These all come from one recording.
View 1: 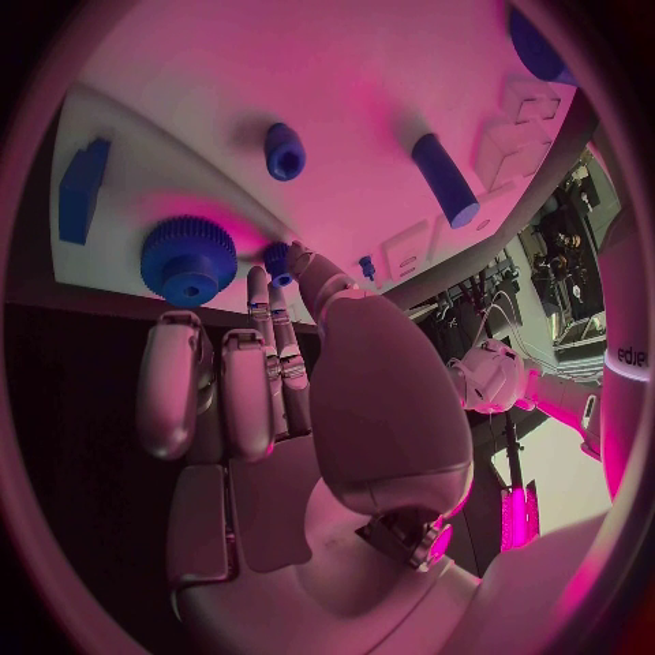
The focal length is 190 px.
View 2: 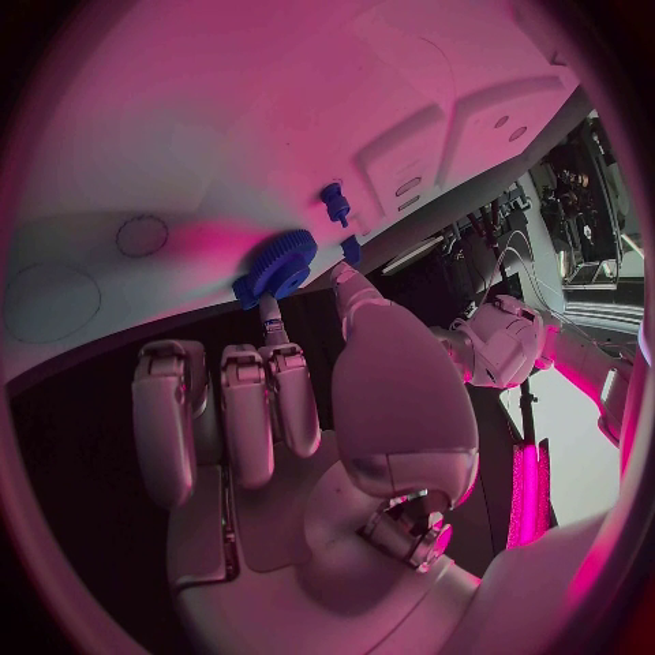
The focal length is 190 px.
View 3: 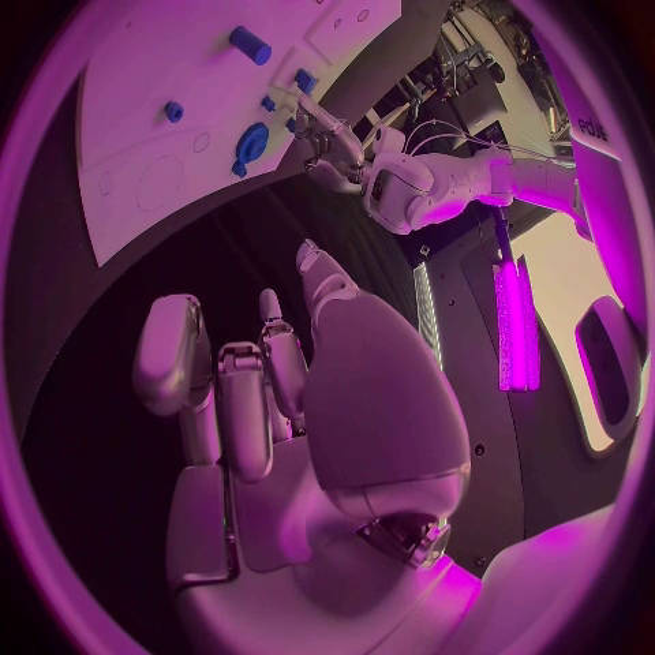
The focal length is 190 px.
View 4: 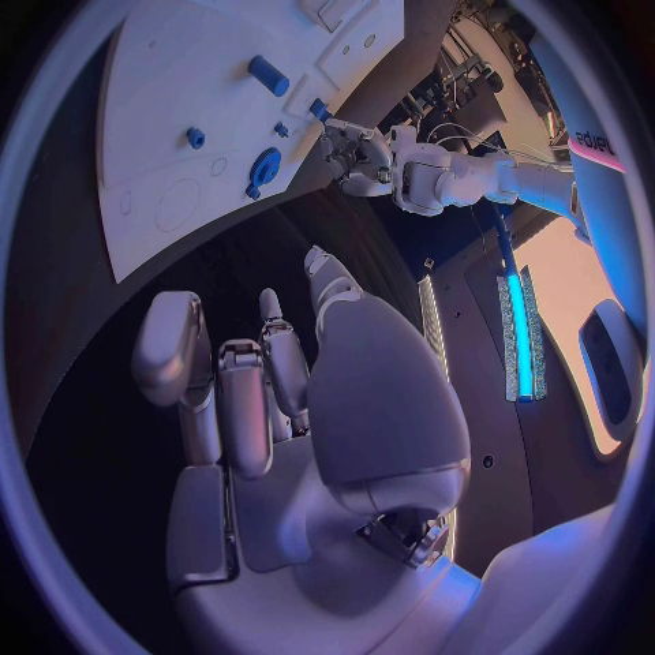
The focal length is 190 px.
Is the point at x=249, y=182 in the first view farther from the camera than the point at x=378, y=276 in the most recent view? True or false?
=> false
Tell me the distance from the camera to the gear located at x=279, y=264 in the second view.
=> 0.132 metres
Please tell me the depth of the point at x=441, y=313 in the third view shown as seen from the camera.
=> 1.961 metres
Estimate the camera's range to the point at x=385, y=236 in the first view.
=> 0.165 metres
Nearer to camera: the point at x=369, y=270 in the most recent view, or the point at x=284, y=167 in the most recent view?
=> the point at x=284, y=167 in the most recent view
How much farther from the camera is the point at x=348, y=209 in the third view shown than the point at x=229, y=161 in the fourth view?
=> 1.320 metres
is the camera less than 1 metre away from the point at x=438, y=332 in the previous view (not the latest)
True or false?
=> false
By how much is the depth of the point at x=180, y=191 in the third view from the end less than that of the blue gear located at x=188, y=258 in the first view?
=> 0.033 metres
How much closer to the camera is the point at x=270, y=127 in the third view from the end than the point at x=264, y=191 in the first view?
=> 0.036 metres
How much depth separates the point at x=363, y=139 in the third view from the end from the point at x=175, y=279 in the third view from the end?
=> 0.021 metres
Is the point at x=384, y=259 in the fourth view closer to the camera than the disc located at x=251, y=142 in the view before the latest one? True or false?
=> false
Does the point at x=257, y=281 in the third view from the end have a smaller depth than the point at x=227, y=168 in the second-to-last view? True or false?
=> true
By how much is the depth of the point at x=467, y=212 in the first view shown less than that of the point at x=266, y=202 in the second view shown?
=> 0.024 metres
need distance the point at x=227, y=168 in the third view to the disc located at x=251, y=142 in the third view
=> 0.053 metres
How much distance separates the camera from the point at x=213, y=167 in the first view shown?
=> 0.062 metres
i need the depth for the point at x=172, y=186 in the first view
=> 0.059 metres
